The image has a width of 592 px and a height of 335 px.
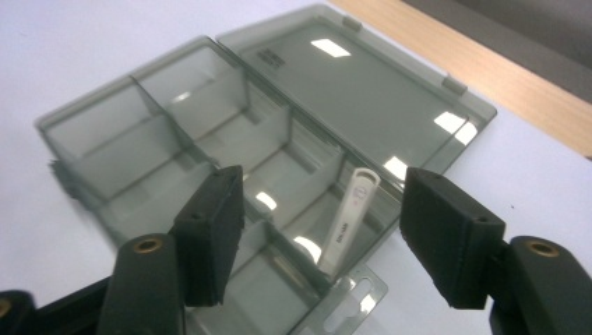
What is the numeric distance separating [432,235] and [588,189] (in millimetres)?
226

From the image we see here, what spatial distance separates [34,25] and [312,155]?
0.30 m

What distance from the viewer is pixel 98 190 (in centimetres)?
18.9

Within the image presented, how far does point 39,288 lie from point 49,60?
0.20 metres

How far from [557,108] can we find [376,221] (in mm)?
234

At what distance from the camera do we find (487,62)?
0.32 meters

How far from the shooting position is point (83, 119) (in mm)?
201

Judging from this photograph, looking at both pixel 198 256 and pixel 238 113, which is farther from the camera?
pixel 238 113

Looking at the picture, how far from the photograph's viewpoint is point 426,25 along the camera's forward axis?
0.35 m

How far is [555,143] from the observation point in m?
0.24

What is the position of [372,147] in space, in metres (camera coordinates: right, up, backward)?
(0.059, 0.016, -0.231)

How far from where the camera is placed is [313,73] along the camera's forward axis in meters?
0.27

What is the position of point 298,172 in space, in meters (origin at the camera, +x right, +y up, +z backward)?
(0.002, -0.003, -0.218)

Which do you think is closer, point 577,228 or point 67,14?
point 577,228

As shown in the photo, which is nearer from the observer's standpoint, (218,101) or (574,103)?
(218,101)

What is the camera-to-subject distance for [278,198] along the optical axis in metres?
0.21

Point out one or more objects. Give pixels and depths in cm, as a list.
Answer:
- USB drive (346, 225): 16.5 cm

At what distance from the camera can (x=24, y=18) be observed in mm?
296
